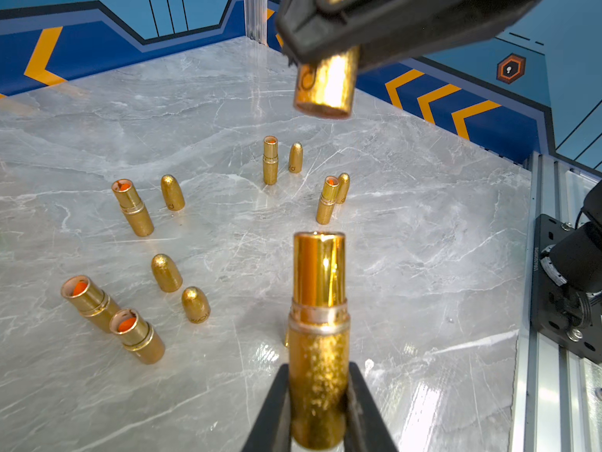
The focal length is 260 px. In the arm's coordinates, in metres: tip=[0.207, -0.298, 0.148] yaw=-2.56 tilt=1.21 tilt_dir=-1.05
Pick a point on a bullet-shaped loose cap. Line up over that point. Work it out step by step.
Bullet-shaped loose cap: pixel (173, 193)
Going straight down, the gripper lands at: (320, 375)
Error right in the image ≈ -0.142 m
Error up in the image ≈ 0.189 m
Image right, in the arm's axes = (cos(yaw), sin(yaw)) = (cos(-2.56), sin(-2.56)) = (-0.836, -0.549)
Image up, in the arm's axes = (-sin(yaw), cos(yaw)) = (0.549, -0.836)
Move = error right * image right + error up * image up = -0.142 * (-0.836, -0.549) + 0.189 * (0.549, -0.836) = (0.222, -0.080) m
New position = tip + move = (0.207, -0.298) + (0.222, -0.080) = (0.429, -0.378) m
Distance to move = sqrt(0.222^2 + (-0.080)^2) = 0.236 m
Lined up already (within 0.02 m)? 0.236 >= 0.02, so no
